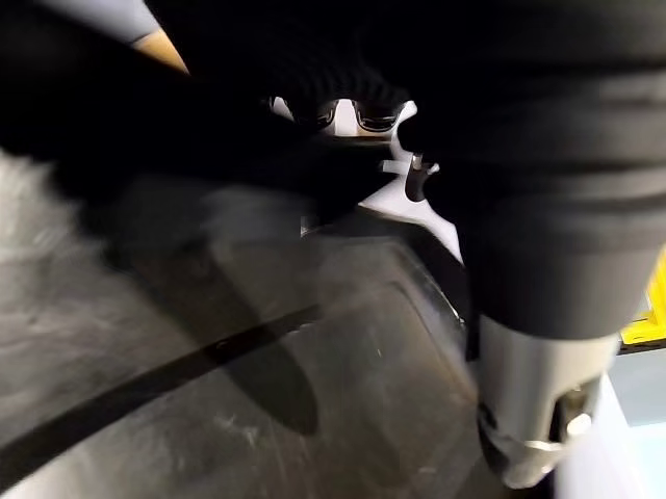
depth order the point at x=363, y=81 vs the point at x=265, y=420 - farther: the point at x=265, y=420
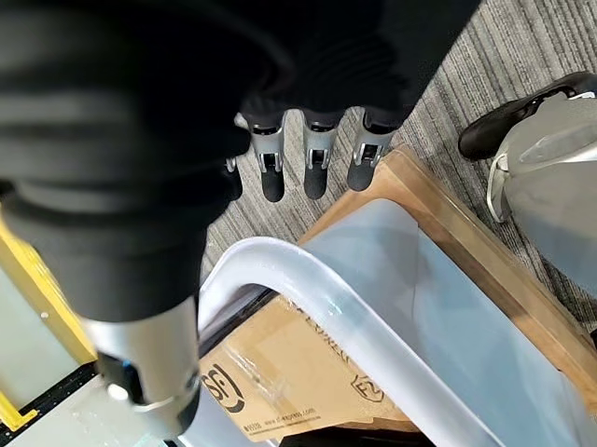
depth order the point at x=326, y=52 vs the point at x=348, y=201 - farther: the point at x=348, y=201
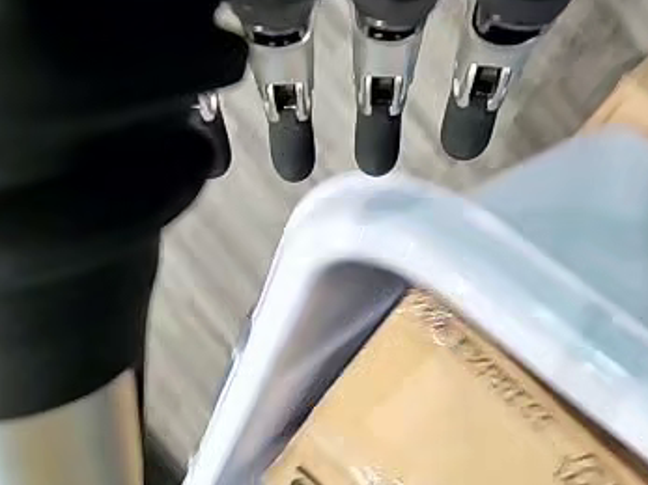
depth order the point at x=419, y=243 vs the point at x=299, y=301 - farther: the point at x=299, y=301
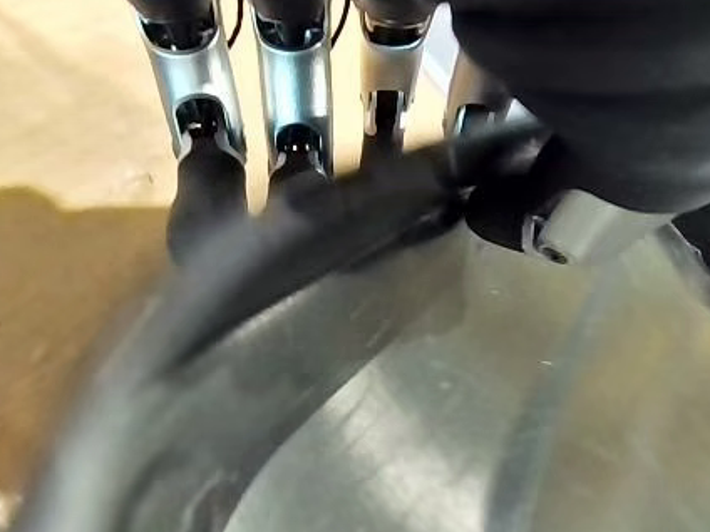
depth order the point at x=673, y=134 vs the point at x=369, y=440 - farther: the point at x=369, y=440
